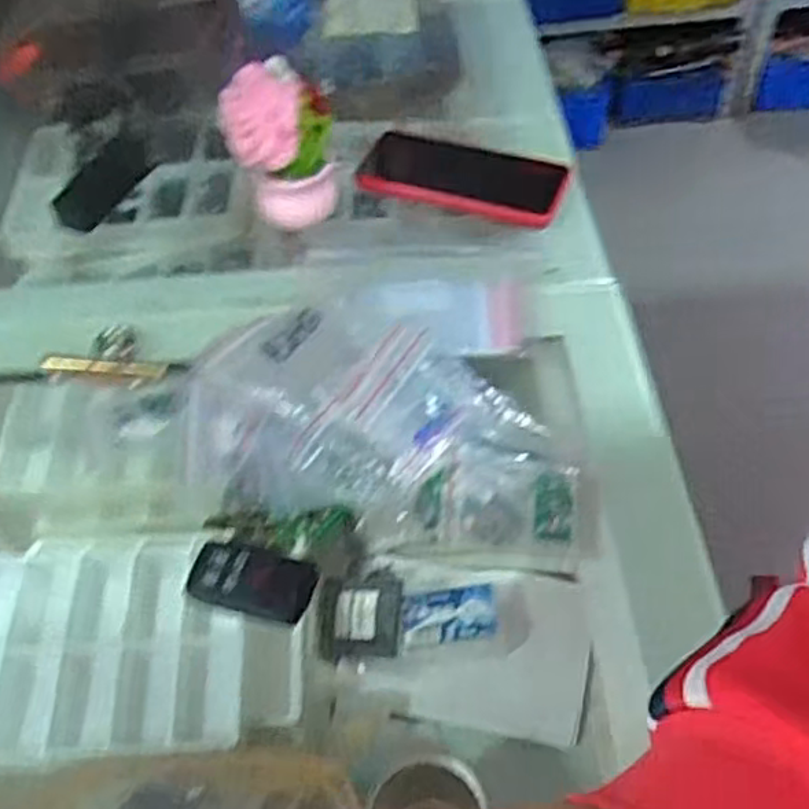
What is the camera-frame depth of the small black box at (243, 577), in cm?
43.8
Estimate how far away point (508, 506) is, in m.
0.46
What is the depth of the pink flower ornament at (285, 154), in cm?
60.3
